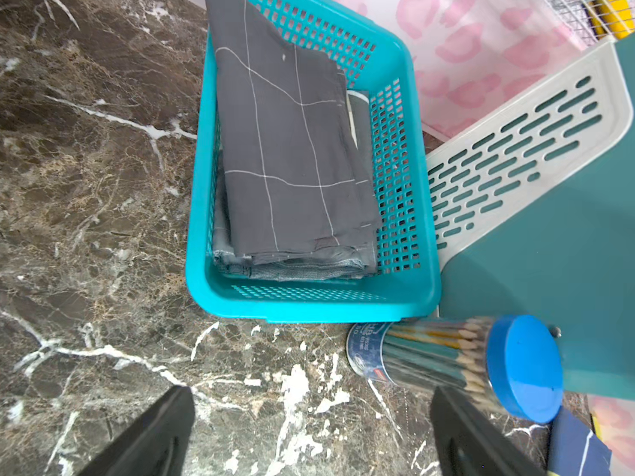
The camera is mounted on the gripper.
Is pixel 627,253 less than 5 inches away from where the picture was taken?
nope
Judge whether pixel 382,196 lies more than 9 inches away from the camera.
yep
Report the depth value at pixel 184,31. Give it in inches. No need to be exact. Digits only.
15
Need depth of pixel 16,392 from the camera. Give it in inches. No need to be exact. Digits only.
9
